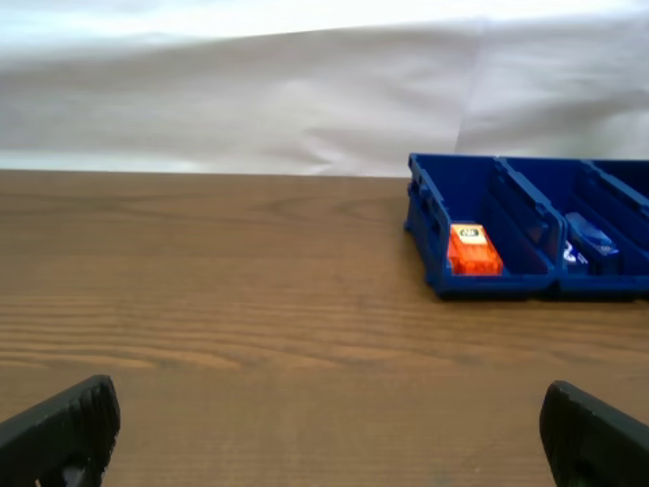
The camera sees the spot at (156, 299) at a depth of 38.6 centimeters.
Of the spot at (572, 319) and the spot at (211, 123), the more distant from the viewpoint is the spot at (211, 123).
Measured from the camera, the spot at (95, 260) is 43.4 centimeters away.
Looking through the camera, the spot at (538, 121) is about 59.1 centimeters away.
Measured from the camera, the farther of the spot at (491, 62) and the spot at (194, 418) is the spot at (491, 62).
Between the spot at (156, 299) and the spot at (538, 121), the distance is 52.9 centimeters.
